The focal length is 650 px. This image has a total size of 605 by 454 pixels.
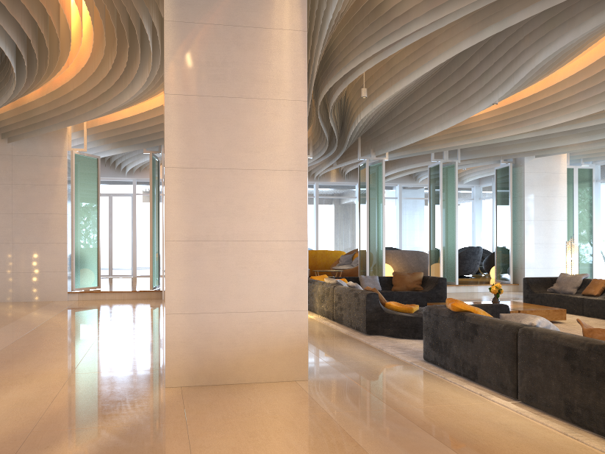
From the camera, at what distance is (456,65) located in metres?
10.0

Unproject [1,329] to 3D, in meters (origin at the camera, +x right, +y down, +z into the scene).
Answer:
(-4.43, 1.50, 9.63)

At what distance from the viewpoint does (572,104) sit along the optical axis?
11.6 metres

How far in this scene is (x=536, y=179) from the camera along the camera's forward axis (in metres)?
17.0

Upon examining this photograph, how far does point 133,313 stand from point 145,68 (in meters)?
4.73

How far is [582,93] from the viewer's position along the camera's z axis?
1104 cm

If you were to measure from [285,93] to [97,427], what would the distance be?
3179mm

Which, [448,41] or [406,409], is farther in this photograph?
[448,41]

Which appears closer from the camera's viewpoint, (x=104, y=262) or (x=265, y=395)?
(x=265, y=395)

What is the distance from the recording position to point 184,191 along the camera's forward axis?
18.4ft

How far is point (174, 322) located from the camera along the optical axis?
5569mm

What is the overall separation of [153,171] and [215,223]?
10281mm

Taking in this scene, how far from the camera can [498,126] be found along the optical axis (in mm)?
13500

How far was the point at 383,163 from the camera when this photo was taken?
1644 centimetres

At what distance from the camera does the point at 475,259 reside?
20322mm

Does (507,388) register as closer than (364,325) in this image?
Yes

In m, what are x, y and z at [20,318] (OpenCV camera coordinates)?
(-4.79, 1.55, 11.12)

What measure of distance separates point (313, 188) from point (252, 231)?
18.0 metres

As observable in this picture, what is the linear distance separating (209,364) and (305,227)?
147 centimetres

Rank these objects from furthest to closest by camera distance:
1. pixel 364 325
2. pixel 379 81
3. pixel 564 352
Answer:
pixel 379 81, pixel 364 325, pixel 564 352

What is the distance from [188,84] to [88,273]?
10.8m

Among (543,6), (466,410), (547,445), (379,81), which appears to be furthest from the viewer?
(379,81)

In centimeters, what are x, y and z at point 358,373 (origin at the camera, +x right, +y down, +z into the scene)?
(53, 138, 611)
